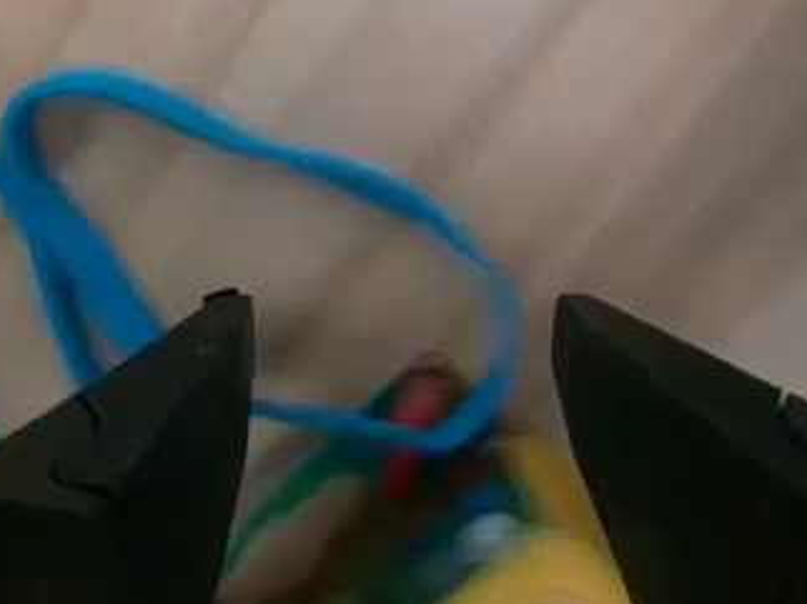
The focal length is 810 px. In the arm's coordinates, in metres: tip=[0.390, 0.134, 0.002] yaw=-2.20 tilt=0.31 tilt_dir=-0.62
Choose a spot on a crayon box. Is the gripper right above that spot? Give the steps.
Crayon box: pixel (492, 552)
Spot straight below the gripper: (408, 331)
Gap right in the picture ≈ 0.008 m
Gap up in the picture ≈ -0.024 m
Picture right, in the arm's axes = (cos(yaw), sin(yaw)) = (cos(-2.20), sin(-2.20)) = (-0.589, -0.808)
Picture up, in the arm's axes = (-sin(yaw), cos(yaw)) = (0.808, -0.589)
Move = gap right * picture right + gap up * picture up = 0.008 * (-0.589, -0.808) + (-0.024) * (0.808, -0.589) = (-0.024, 0.008) m
Goal = tip + move = (0.390, 0.134) + (-0.024, 0.008) = (0.366, 0.142) m
Distance to move = sqrt((-0.024)^2 + 0.008^2) = 0.025 m
Lined up (within 0.02 m)? 0.025 >= 0.02, so no
